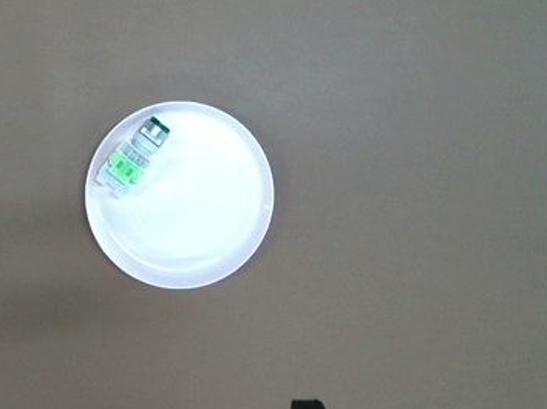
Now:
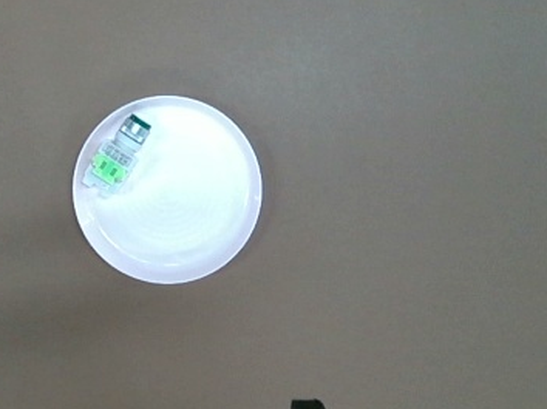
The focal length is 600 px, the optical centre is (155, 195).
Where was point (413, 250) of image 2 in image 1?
[412, 274]
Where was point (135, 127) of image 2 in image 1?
[155, 129]
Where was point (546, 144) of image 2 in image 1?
[545, 183]
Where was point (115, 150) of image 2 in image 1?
[133, 151]
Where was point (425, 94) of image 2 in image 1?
[437, 125]
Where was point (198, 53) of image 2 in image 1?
[223, 62]
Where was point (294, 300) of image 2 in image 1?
[293, 314]
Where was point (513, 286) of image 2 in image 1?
[502, 316]
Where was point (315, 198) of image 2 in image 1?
[323, 215]
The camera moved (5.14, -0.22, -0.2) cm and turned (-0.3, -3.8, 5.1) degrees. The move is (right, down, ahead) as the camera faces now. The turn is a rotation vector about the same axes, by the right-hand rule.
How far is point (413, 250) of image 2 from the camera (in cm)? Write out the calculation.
Match in image 1: (412, 274)
Lens distortion: small
With the camera's turn undone = (412, 274) rotated by (0.3, 3.8, -5.1) degrees = (466, 248)
Shift in x = 466 - 413 = 53 px
Pixels from centre = 466 - 155 = 311 px
Depth = (focal length · move right - pixels from centre · move ahead) / shift = (600 · 5.14 - 311 · (-0.2)) / 53 = (3084 - (-62.2)) / 53 = 3146.2 / 53 = 59.4 cm
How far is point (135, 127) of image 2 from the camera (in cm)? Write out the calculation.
Match in image 1: (155, 129)
Lens distortion: small
With the camera's turn undone = (155, 129) rotated by (0.3, 3.8, -5.1) degrees = (189, 124)
Shift in x = 189 - 135 = 54 px
Pixels from centre = 189 - 155 = 34 px
Depth = (focal length · move right - pixels from centre · move ahead) / shift = (600 · 5.14 - 34 · (-0.2)) / 54 = (3084 - (-6.8)) / 54 = 3090.8 / 54 = 57.2 cm
